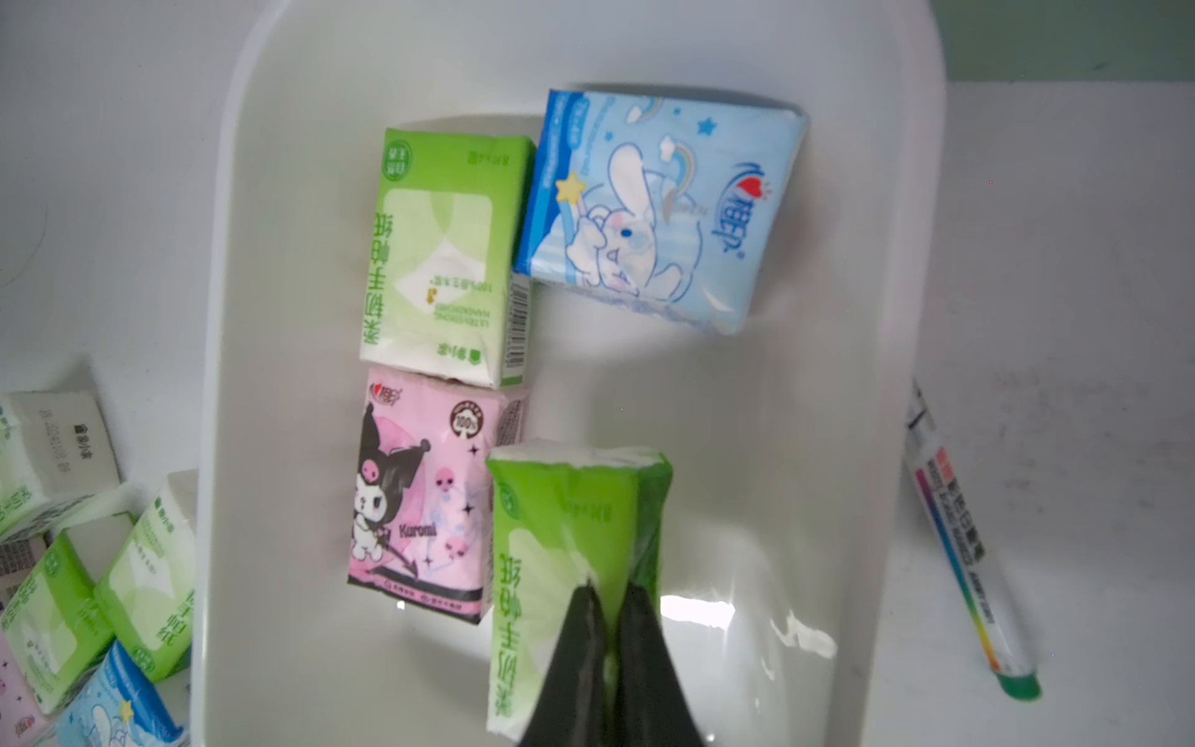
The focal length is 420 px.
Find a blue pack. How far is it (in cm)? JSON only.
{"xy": [661, 177], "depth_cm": 11.2}
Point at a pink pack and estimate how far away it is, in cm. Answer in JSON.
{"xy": [433, 426], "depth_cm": 13.2}
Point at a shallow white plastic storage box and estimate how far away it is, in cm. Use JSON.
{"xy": [769, 411], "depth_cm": 13.6}
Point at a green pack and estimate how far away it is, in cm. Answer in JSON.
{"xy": [445, 297], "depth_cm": 13.1}
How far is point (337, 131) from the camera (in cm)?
13.3
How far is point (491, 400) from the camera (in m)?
0.129
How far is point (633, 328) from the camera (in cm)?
14.6
